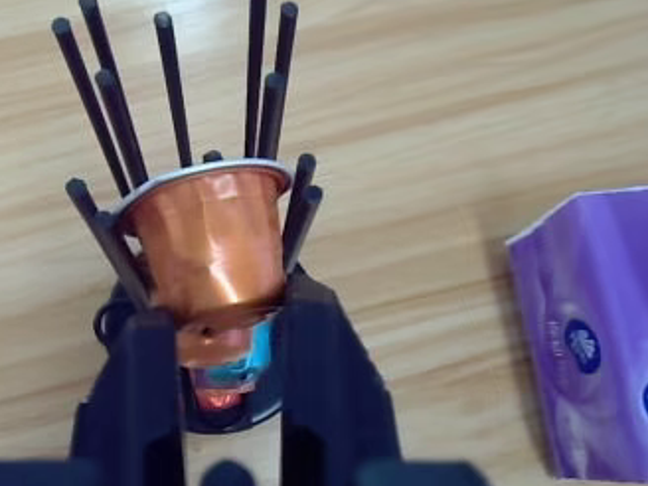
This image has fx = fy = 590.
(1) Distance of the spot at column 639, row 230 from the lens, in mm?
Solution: Looks like 272 mm.
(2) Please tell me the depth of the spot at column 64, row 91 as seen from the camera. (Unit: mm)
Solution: Close to 328 mm.
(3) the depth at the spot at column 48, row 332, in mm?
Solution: Its depth is about 279 mm.
